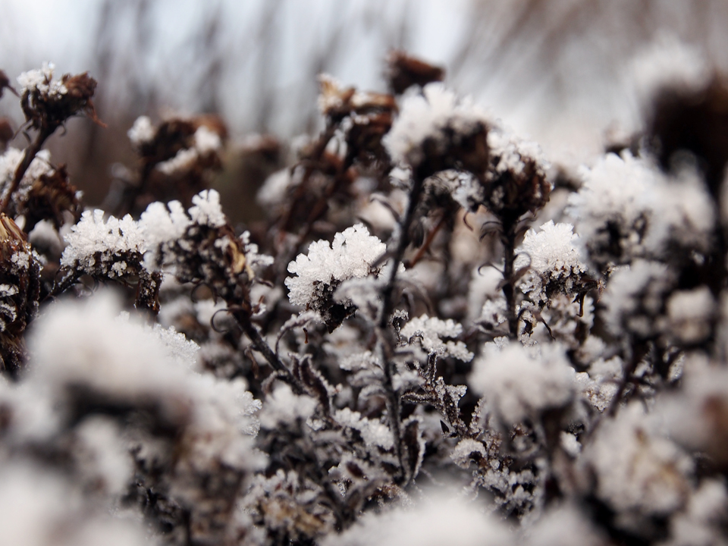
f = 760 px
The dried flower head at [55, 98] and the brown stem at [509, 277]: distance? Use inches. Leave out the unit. 3.9
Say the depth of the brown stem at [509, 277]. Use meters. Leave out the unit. 0.123
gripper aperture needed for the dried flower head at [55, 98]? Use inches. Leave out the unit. 0.6
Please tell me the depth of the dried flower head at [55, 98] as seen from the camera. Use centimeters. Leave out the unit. 15.2
